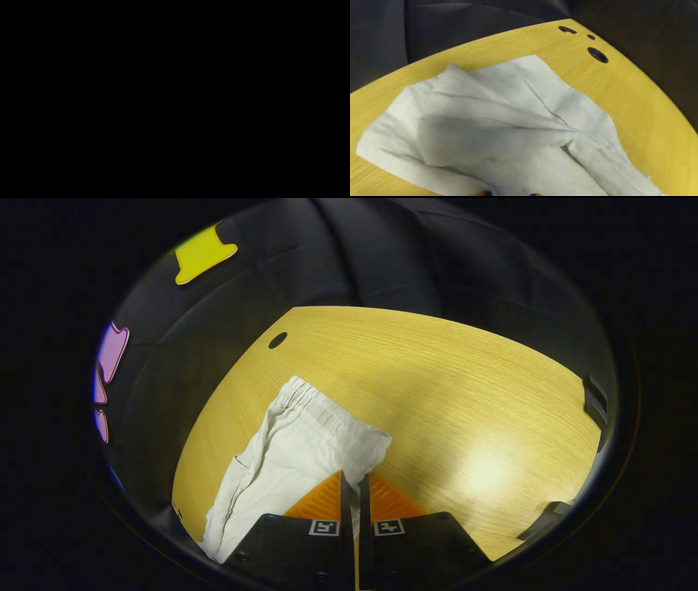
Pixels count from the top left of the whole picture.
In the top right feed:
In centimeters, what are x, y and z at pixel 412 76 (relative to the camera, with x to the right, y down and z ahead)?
(-11.9, -3.0, 17.8)

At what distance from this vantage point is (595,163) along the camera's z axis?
0.16m

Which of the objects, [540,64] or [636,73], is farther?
[636,73]

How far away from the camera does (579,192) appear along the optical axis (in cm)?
14.1

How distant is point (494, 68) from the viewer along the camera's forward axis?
22.0 cm

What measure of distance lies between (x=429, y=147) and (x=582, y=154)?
13.5cm

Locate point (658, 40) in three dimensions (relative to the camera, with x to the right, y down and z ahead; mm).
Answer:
(346, -177, 372)

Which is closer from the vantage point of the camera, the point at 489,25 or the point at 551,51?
the point at 551,51

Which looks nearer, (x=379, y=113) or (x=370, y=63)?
(x=379, y=113)

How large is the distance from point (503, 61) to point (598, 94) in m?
0.16

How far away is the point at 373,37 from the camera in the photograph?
0.34 m

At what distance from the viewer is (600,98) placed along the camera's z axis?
0.909 ft

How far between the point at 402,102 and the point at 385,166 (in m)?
0.07

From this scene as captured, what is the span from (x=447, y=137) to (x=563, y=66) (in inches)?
8.97

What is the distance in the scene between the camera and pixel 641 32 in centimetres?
39.6

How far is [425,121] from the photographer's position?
0.448 ft

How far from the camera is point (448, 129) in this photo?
0.454 ft

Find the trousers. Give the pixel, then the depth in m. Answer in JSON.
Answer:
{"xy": [497, 133], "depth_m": 0.151}
